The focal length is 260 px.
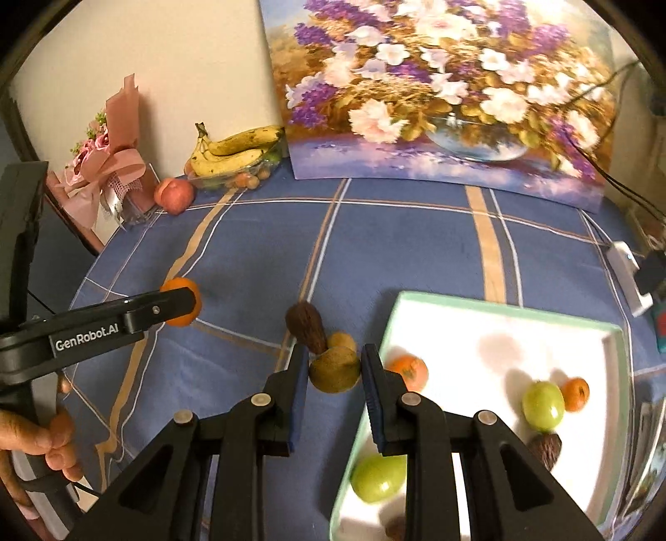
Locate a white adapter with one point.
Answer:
(629, 266)

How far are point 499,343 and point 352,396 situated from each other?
5.99 inches

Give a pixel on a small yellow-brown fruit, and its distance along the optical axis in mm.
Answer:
(342, 339), 224 mm

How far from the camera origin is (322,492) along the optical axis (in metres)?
0.17

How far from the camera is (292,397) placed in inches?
3.11

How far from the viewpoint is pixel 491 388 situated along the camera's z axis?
0.608 ft

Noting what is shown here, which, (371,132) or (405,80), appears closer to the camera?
(405,80)

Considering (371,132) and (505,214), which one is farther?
(371,132)

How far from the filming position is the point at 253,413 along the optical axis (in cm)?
6.8

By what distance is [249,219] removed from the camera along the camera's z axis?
382 millimetres

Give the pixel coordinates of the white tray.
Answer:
(500, 329)

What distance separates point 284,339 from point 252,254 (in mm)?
137

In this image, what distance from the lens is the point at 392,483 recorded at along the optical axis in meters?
0.14

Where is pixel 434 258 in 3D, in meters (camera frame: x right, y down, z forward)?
(0.117, -0.031, 0.274)

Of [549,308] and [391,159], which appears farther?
[391,159]

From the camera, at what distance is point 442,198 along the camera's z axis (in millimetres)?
331

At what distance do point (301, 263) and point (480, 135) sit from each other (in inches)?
12.66

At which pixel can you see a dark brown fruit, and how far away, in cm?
(306, 323), 23.6 cm

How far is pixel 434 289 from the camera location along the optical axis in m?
0.25

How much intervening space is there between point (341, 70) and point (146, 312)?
0.38 metres

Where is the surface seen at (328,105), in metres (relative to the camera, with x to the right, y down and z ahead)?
(-0.005, -0.273, 0.318)
